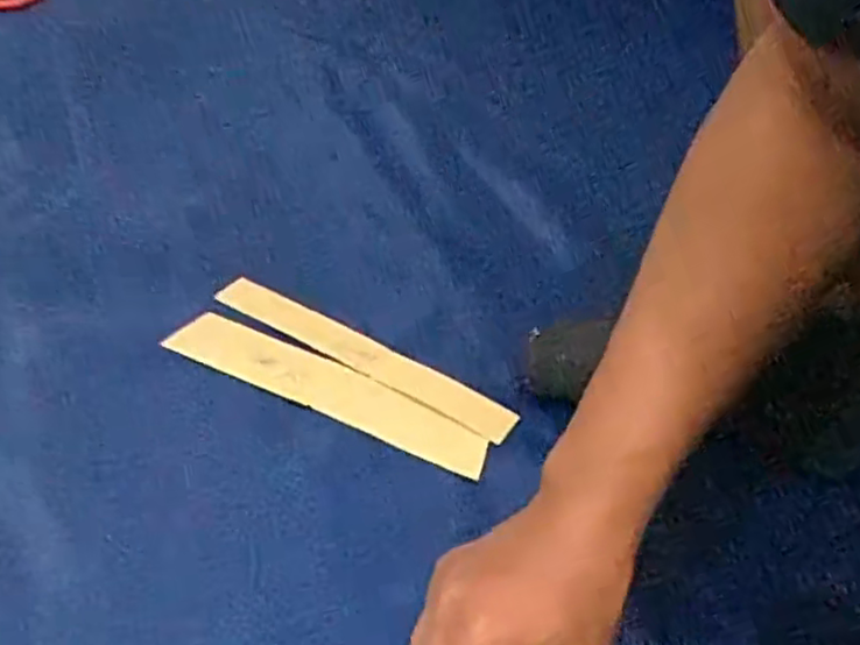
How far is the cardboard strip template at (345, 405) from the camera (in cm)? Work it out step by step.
Endpoints: (183, 325), (485, 457)
True size: about 22.9 cm
Apparent size = sqrt((485 - 183)^2 + (457 - 325)^2) = 330 px
Focal length: about 780 px
Distance from the camera = focal length * true size / apparent size = 780 * 22.9 / 330 = 54.1 cm
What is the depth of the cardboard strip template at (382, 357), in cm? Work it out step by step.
Endpoints: (227, 284), (511, 430)
True size: about 23.2 cm
Apparent size = sqrt((511 - 227)^2 + (430 - 284)^2) = 319 px
Distance from the camera = focal length * true size / apparent size = 780 * 23.2 / 319 = 56.7 cm
